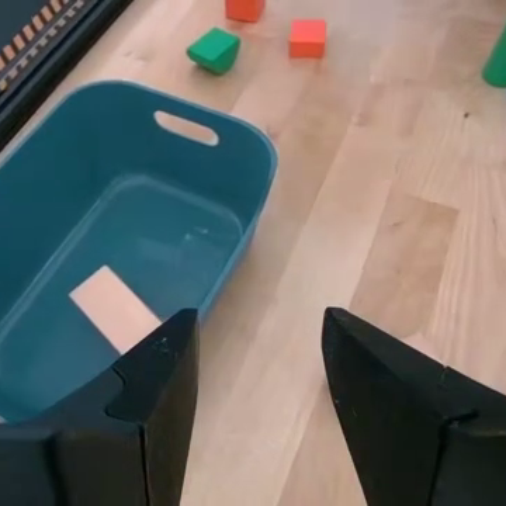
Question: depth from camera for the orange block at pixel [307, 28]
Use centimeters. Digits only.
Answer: 40.1

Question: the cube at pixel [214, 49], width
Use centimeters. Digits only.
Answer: 3.6

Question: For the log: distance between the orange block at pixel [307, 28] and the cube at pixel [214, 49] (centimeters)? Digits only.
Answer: 8.6

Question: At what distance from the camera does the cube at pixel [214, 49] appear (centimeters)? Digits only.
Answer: 38.9

